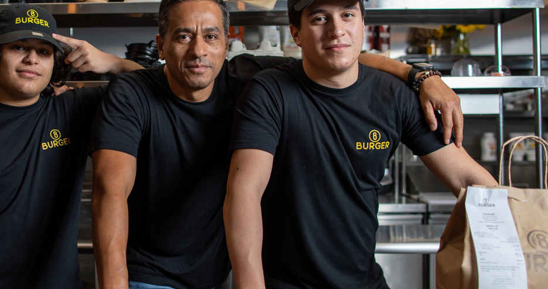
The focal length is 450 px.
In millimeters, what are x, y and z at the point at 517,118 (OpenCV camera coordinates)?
(2244, -236, 4100)

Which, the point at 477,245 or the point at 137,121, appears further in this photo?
the point at 137,121

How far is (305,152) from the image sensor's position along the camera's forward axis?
1.30 metres

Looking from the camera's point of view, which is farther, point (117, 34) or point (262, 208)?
point (117, 34)

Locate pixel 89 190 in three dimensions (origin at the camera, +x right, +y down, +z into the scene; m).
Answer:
(-1.18, 0.29, 2.91)

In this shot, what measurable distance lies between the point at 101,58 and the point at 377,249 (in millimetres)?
1503

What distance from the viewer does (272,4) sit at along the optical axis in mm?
2093

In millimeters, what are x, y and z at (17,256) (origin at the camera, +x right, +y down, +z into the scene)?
(-836, 365, 1480)

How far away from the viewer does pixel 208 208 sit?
4.89 ft

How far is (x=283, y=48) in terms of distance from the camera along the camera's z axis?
2.49 meters

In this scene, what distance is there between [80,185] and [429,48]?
309 cm

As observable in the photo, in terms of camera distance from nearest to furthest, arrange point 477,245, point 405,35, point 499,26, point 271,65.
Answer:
point 477,245 < point 271,65 < point 499,26 < point 405,35

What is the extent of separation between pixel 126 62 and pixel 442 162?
4.05 ft

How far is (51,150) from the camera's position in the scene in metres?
1.53

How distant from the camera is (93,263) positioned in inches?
105

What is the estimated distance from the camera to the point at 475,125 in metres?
4.15

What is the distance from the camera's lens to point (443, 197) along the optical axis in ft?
9.51

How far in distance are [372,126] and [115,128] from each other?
29.6 inches

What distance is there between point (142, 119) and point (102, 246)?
1.36 feet

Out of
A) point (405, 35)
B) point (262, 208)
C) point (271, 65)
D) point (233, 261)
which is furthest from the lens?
point (405, 35)

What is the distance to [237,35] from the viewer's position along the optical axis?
2.91 m

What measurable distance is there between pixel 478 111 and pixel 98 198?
3400mm

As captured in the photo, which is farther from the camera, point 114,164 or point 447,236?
point 114,164
